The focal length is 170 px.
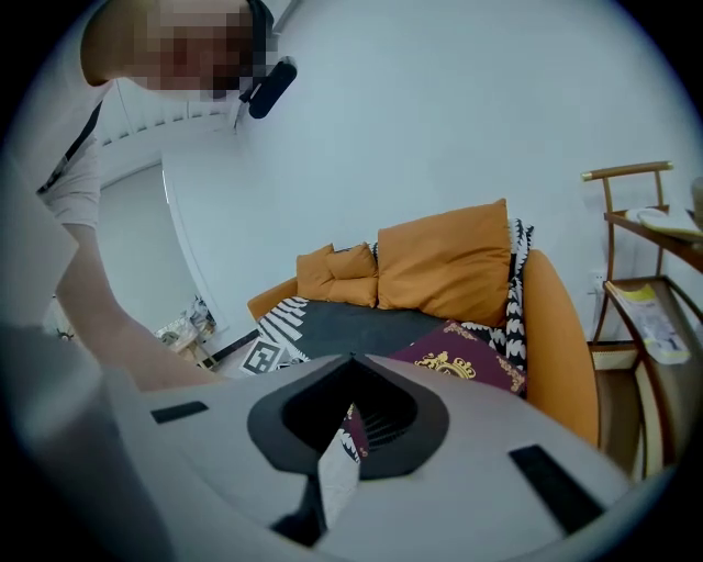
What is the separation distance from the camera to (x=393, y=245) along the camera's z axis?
686 millimetres

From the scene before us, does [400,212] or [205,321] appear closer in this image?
[400,212]

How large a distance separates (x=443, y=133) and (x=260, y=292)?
227.1 centimetres

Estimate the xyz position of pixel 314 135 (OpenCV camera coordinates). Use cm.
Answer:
(-26.9, -93.9, 91.4)

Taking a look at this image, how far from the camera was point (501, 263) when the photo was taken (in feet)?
1.275

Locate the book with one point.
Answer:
(467, 363)

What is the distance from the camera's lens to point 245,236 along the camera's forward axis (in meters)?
1.854

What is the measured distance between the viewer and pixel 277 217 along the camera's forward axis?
5.493ft

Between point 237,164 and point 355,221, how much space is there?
2129mm

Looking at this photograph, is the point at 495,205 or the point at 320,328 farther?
the point at 320,328

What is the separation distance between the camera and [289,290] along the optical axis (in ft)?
4.874

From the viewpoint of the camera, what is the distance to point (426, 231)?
1.842ft

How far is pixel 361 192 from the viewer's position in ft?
2.886

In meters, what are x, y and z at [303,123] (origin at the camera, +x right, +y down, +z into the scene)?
(-0.366, -1.088, 0.922)

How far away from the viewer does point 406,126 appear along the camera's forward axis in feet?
1.848

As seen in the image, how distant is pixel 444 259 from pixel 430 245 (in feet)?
0.239

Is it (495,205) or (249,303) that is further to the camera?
(249,303)

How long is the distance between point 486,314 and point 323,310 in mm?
804
